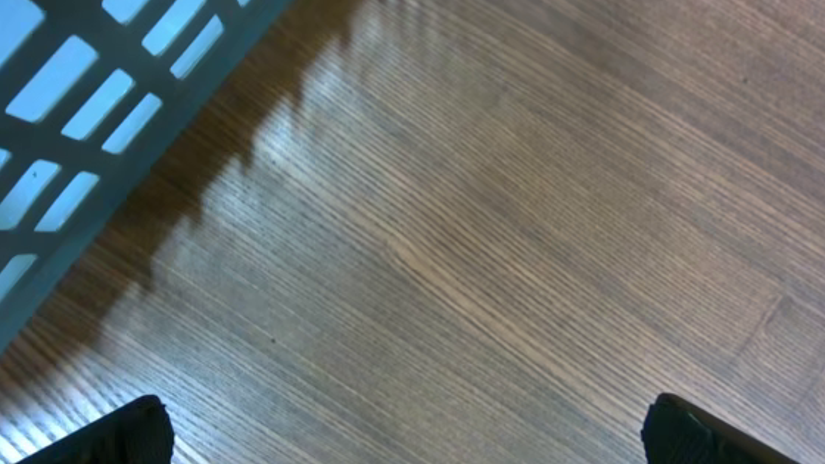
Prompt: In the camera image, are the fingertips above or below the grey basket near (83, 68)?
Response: below

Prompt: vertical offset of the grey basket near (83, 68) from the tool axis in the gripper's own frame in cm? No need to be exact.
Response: up by 6

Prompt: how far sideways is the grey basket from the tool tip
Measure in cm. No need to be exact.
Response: left by 10

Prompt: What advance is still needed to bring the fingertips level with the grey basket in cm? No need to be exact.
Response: 8

